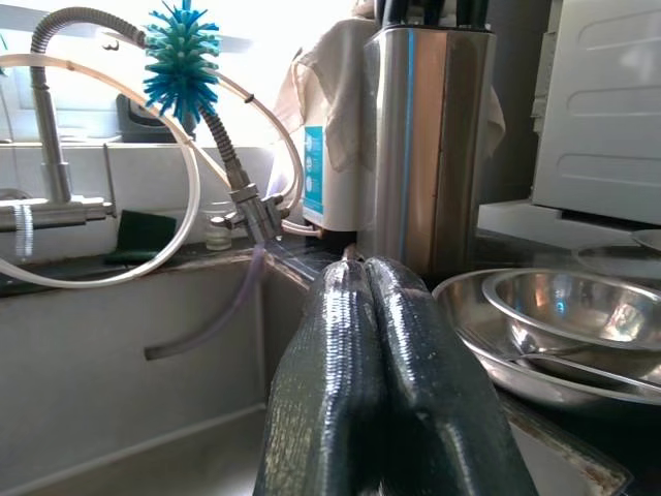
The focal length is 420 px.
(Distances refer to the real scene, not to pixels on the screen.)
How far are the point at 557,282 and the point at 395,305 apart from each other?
0.938 ft

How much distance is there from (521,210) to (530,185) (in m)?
0.09

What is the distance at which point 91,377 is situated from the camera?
0.45 metres

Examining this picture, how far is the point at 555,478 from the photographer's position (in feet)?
0.69

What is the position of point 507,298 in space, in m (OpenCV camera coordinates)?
(0.120, 0.036, 0.288)

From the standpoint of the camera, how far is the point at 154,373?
1.582 ft

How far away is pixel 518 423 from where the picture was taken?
0.757 feet

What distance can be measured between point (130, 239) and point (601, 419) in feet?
1.54

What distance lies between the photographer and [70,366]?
1.428ft

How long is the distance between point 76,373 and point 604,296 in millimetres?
500

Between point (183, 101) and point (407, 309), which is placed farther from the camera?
point (183, 101)

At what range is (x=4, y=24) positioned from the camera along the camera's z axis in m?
0.41

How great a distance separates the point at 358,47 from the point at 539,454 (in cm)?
39.7

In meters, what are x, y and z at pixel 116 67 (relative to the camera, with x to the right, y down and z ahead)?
(-0.222, -0.183, 0.421)

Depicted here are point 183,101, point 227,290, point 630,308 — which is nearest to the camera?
point 630,308

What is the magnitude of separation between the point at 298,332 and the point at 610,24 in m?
0.66

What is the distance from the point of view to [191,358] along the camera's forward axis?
1.646 ft

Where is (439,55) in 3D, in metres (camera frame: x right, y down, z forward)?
(0.095, -0.173, 0.374)

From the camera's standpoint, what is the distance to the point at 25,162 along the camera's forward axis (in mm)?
422

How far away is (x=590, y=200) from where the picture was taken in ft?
1.89

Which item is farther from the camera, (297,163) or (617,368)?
(297,163)

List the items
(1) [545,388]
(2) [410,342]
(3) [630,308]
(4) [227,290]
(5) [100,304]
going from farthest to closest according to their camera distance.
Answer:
(4) [227,290] > (5) [100,304] > (3) [630,308] > (1) [545,388] > (2) [410,342]

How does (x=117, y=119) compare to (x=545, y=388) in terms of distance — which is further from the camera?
(x=117, y=119)
